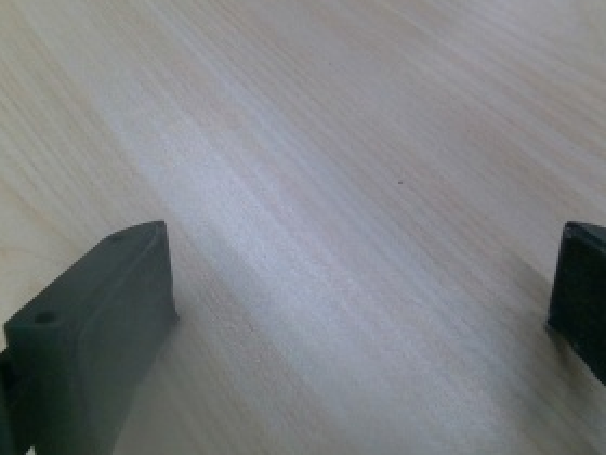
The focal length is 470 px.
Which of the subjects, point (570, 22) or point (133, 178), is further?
point (570, 22)

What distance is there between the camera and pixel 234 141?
0.125m

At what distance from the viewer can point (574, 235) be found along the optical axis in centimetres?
8.0

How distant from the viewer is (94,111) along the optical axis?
0.131 m

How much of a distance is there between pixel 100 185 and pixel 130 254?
0.163ft

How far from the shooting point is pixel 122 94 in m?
0.134

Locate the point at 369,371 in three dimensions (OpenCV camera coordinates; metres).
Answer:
(0.014, 0.029, 0.097)

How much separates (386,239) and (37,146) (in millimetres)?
94

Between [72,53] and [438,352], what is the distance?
5.23 inches

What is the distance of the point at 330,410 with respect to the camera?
0.306 feet

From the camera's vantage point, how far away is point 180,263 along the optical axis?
109 millimetres

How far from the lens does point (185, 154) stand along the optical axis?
4.86 inches

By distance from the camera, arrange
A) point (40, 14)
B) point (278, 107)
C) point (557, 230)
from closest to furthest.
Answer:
1. point (557, 230)
2. point (278, 107)
3. point (40, 14)

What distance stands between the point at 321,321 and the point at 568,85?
3.88 inches

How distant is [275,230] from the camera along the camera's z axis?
0.369 ft

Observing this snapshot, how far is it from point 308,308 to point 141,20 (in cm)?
10.8

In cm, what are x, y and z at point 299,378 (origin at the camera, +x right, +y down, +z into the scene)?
(-0.1, 3.1, 9.6)

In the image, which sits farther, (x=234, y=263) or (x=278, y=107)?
(x=278, y=107)

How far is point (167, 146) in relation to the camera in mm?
125

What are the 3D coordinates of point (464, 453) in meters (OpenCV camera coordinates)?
(0.031, 0.043, 0.089)

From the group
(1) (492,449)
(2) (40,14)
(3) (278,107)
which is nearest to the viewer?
(1) (492,449)

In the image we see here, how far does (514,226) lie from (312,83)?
0.067m

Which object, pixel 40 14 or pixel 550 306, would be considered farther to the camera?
pixel 40 14
